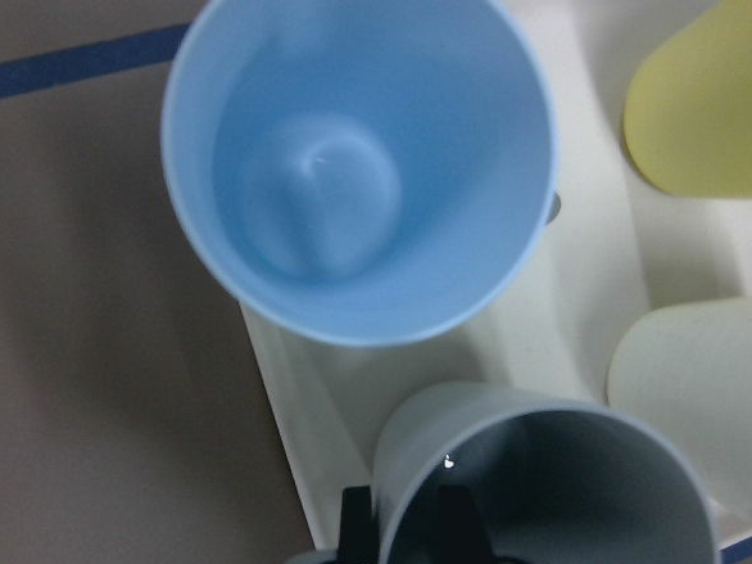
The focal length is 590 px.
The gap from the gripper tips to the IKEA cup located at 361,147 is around 11.2 centimetres.
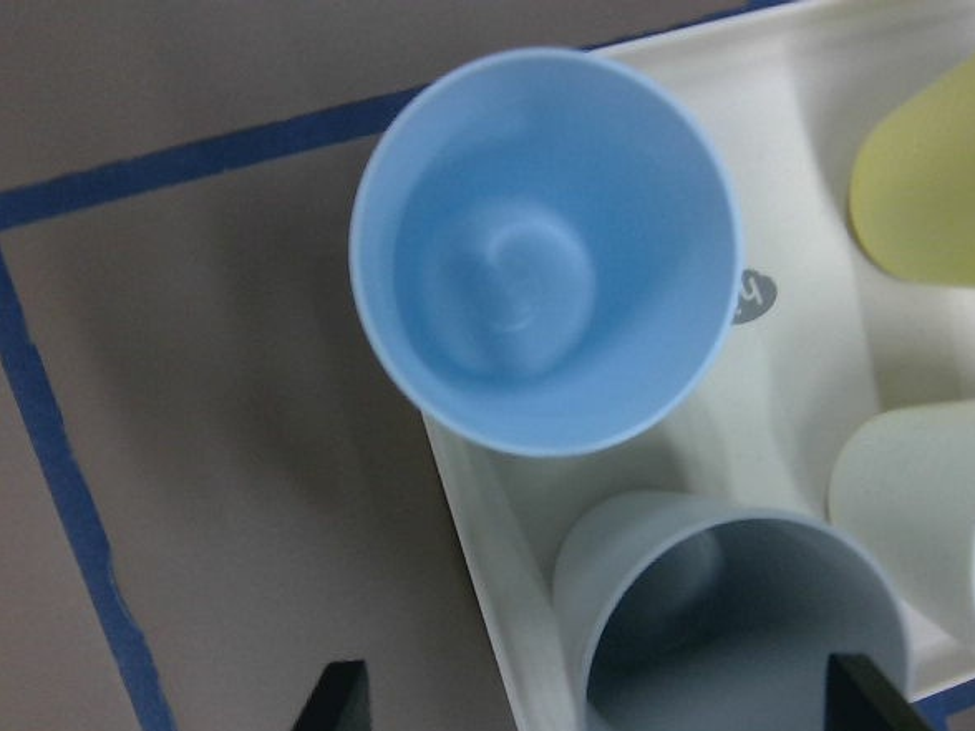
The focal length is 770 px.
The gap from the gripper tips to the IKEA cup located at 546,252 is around 12.2 centimetres.
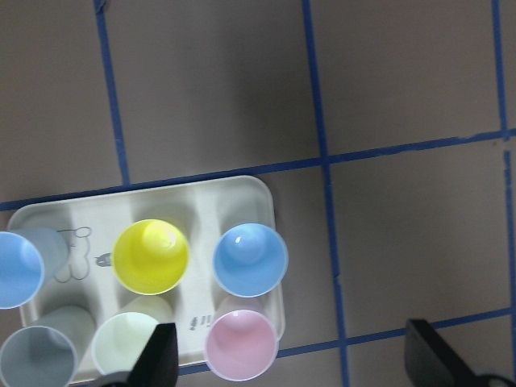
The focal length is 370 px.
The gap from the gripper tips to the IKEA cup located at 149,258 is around 30.8 centimetres.
